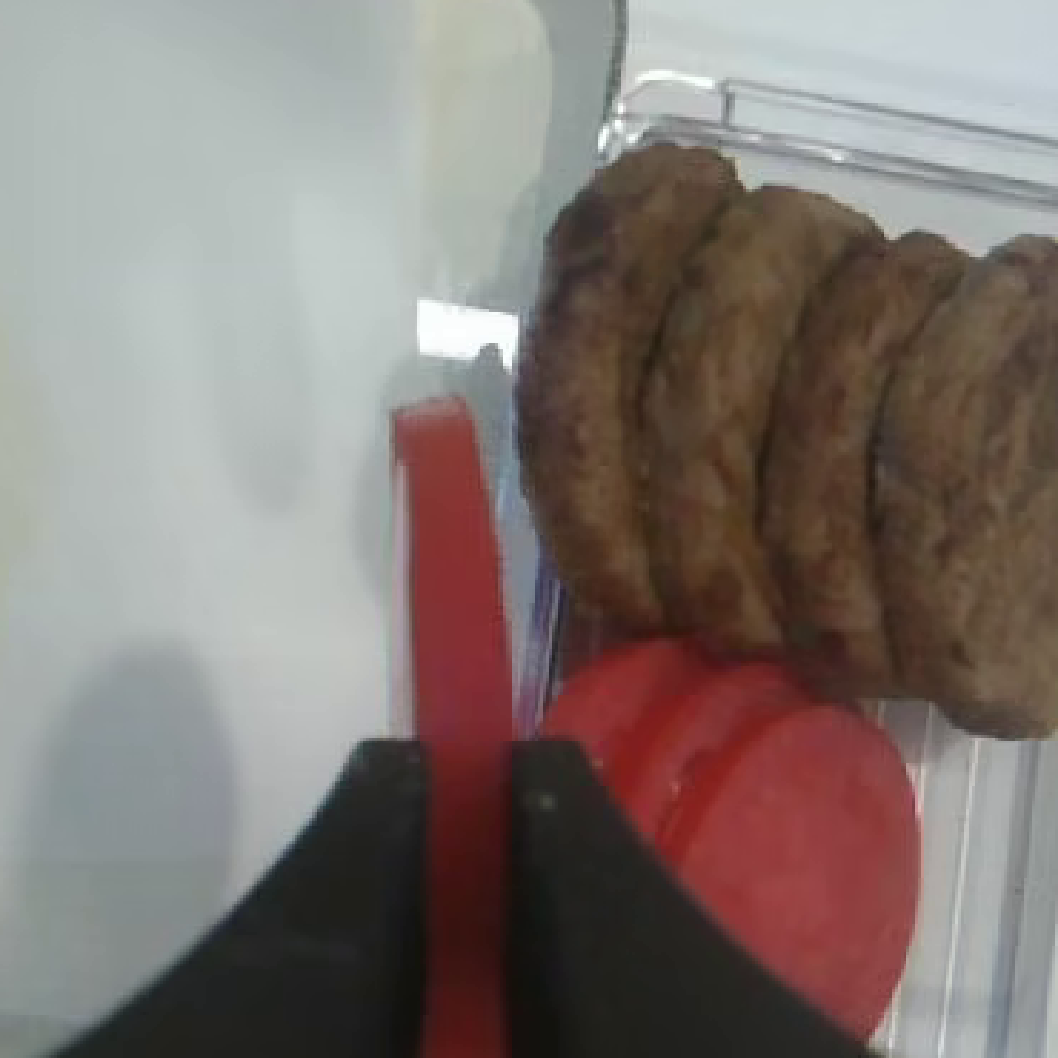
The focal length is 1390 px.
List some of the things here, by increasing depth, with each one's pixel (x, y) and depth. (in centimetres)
1. brown meat patty: [613, 258]; 22.6 cm
2. brown meat patty: [707, 401]; 23.0 cm
3. brown meat patty: [816, 498]; 23.9 cm

